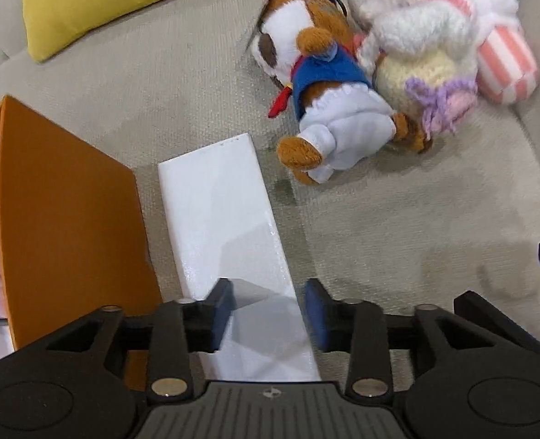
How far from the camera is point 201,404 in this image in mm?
56

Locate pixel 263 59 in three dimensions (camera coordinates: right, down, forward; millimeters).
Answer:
(-4, -92, 181)

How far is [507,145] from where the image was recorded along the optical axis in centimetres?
19.9

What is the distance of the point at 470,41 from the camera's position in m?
0.15

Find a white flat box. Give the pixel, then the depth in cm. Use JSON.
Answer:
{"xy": [223, 216], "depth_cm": 17.8}

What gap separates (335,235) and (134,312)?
0.12 m

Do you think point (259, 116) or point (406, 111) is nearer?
point (406, 111)

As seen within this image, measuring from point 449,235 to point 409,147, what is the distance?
0.06 m

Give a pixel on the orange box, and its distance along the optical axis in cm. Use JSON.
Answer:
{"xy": [63, 230], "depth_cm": 13.4}

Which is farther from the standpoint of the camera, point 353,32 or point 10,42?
point 10,42

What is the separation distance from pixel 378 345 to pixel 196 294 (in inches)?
4.49

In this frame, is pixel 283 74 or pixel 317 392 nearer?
pixel 317 392

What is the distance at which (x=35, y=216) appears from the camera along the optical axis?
11.8 cm

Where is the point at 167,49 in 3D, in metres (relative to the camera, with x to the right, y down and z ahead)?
(-0.088, -0.143, 0.256)

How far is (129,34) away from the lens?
0.27 meters

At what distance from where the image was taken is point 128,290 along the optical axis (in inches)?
6.78

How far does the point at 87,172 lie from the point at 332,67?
14.0cm

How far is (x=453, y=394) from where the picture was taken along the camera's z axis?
5.1cm

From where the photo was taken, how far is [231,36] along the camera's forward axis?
0.25 metres

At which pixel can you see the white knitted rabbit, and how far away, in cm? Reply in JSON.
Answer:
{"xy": [420, 33], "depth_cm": 13.6}
